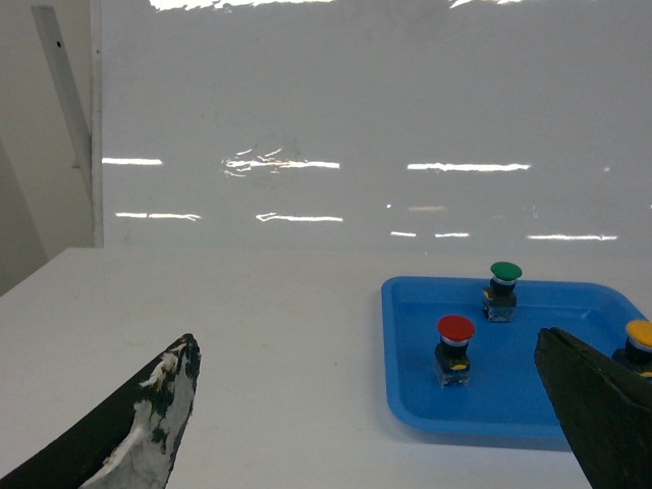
Q1. Looking at this photo, would you say the spot at pixel (x=388, y=473) is nearer to the camera than the spot at pixel (x=314, y=48)?
A1. Yes.

Q2. How distant is the spot at pixel (x=276, y=158) from the spot at pixel (x=85, y=325)? Reply in plain English.
A2. About 0.401 metres apart.

Q3. How far away from the viewer does the spot at pixel (x=85, y=325) sit? Reply in plain English.
A3. 0.565 metres from the camera.

